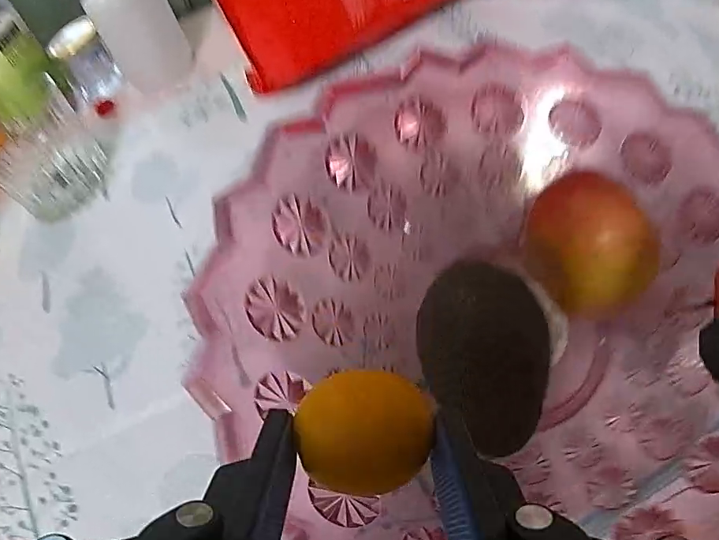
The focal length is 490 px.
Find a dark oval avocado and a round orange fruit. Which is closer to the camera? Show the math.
Dark oval avocado: at (482, 354), depth ≈ 17.9 cm
Round orange fruit: at (363, 431), depth ≈ 10.8 cm
Depths: 10.8 < 17.9
Closer: round orange fruit
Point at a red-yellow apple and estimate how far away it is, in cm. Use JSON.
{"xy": [592, 242], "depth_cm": 18.2}
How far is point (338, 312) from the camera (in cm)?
22.7
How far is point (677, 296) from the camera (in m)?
0.20
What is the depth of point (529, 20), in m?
0.33
